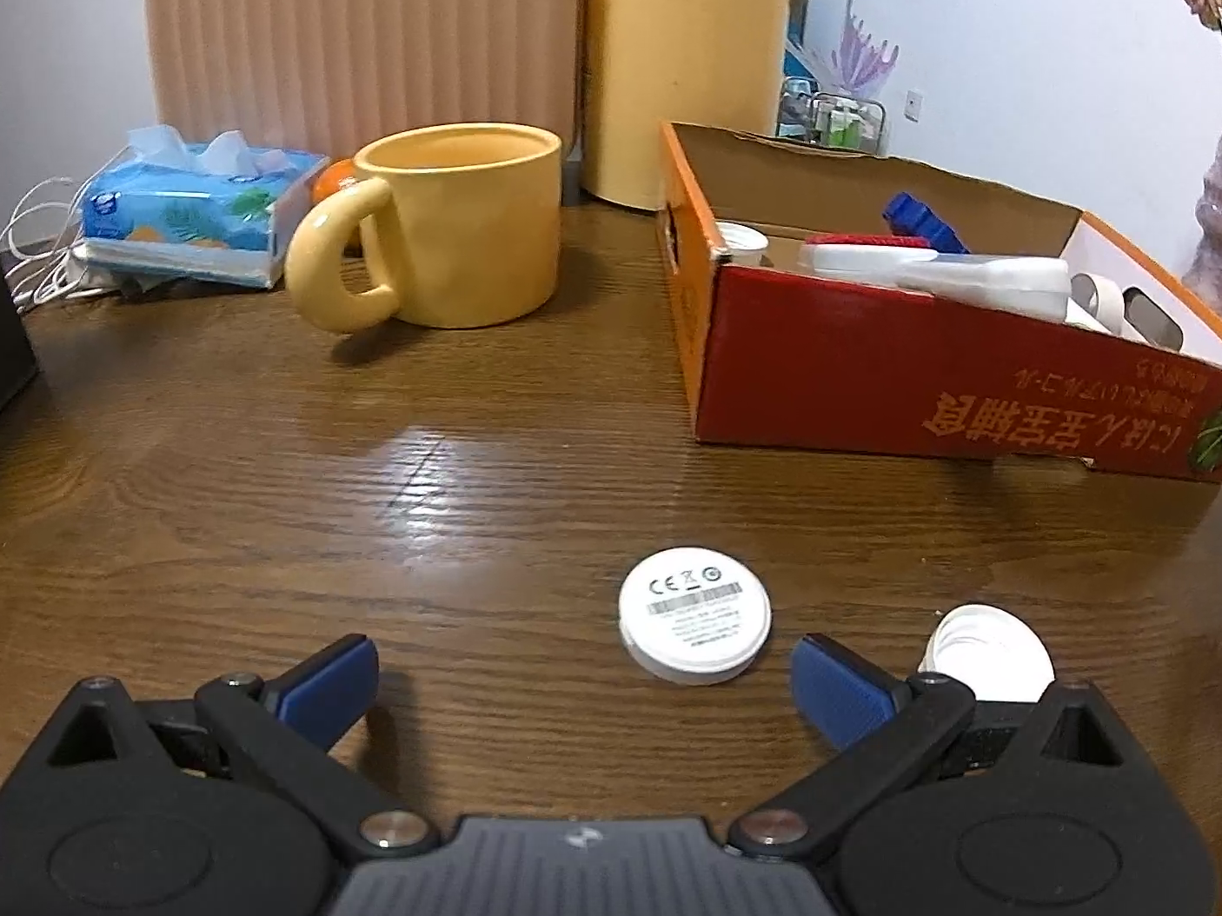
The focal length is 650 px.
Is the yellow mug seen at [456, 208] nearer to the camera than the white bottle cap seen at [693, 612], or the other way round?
white bottle cap
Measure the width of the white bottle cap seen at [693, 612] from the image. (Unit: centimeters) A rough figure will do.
4
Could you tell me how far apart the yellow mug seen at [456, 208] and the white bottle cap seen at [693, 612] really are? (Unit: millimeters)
184
